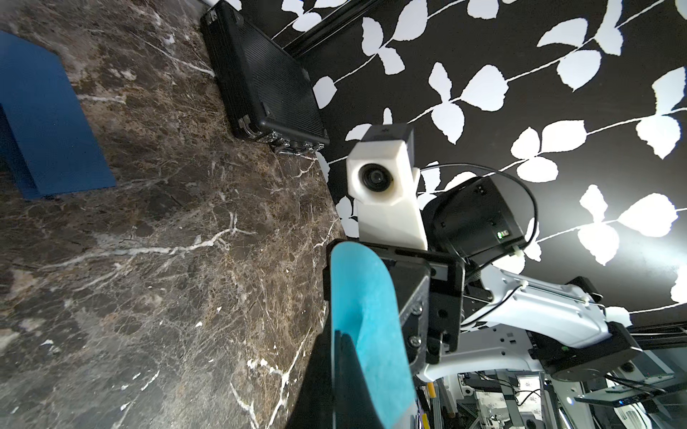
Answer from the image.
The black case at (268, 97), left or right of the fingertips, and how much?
For the black case: 0.119 m left.
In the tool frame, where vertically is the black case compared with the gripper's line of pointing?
0.060 m up in the wrist view.
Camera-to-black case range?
Close to 0.419 m.
